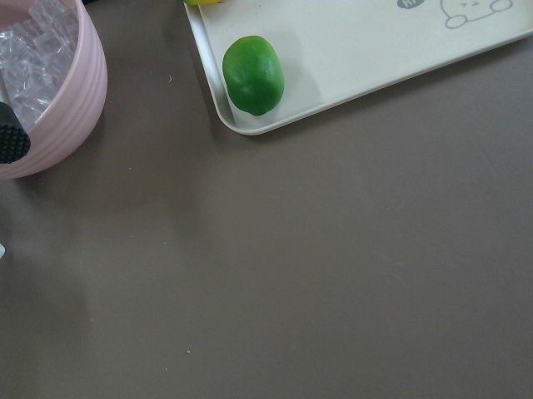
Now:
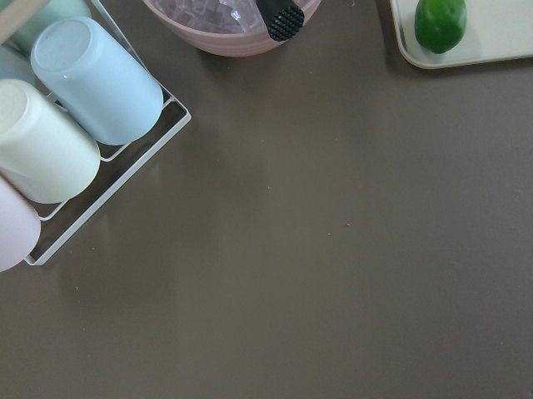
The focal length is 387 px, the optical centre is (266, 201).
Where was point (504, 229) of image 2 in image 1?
[387, 320]
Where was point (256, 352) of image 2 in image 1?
out of view
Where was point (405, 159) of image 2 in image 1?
[248, 250]
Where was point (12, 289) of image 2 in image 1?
out of view
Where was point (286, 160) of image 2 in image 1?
[109, 280]
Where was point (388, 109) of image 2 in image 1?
[221, 192]
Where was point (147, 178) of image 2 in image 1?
out of view
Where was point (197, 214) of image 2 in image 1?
[15, 369]
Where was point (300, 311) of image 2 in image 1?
out of view
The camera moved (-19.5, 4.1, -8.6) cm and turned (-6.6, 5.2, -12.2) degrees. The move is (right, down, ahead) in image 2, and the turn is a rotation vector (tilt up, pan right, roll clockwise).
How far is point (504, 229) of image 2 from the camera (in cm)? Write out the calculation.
Match in image 1: (387, 320)
Lens distortion: small
With the camera's turn undone = (387, 320) rotated by (6.6, -5.2, 12.2) degrees = (325, 289)
Disparity in x = 325 - 504 = -179 px
Pixels from centre = 325 - 266 = 59 px
Depth = (focal length * move right - pixels from centre * move ahead) / disparity = (387 * (-19.5) - 59 * (-8.6)) / (-179) = (-7546.5 - (-507.4)) / (-179) = -7039.1 / (-179) = 39.3 cm
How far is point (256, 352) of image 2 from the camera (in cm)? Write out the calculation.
Match in image 1: out of view, so can't triangulate
Depth by eye: about 38.1 cm
